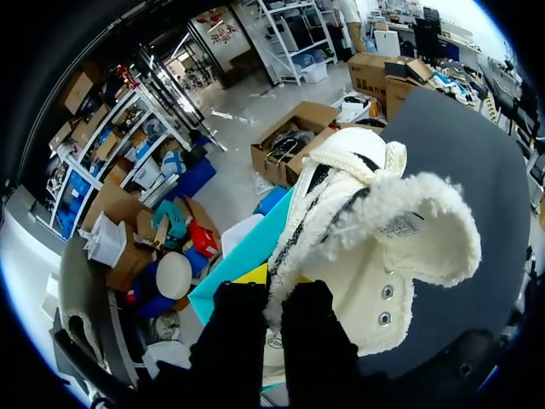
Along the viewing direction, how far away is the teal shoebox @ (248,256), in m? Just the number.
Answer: 0.317
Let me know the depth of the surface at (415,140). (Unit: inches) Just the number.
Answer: 16.2
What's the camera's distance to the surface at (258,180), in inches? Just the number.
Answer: 65.9
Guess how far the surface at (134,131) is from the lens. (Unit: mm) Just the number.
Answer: 1510
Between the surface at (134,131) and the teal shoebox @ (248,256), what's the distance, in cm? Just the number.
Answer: 217.6
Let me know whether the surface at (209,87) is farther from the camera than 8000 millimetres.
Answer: no
